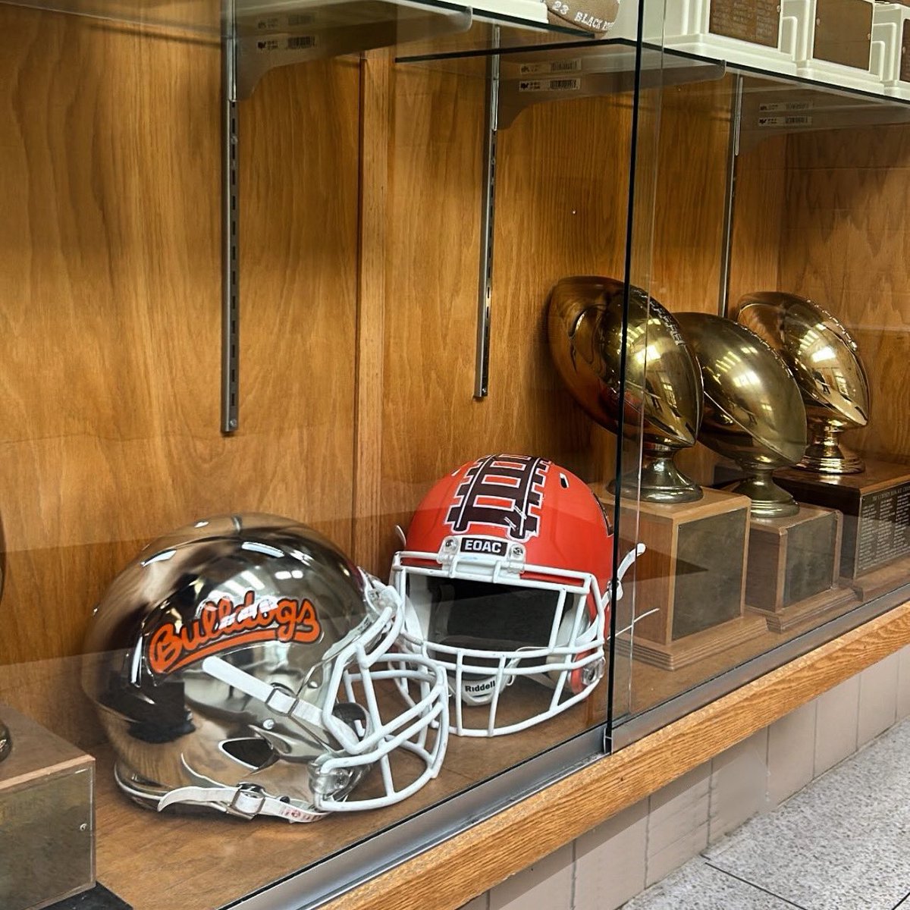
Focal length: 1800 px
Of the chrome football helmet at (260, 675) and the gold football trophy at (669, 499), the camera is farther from the gold football trophy.
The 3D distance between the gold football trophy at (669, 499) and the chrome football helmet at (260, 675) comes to 2 feet.
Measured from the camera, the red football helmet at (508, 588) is 6 feet away.
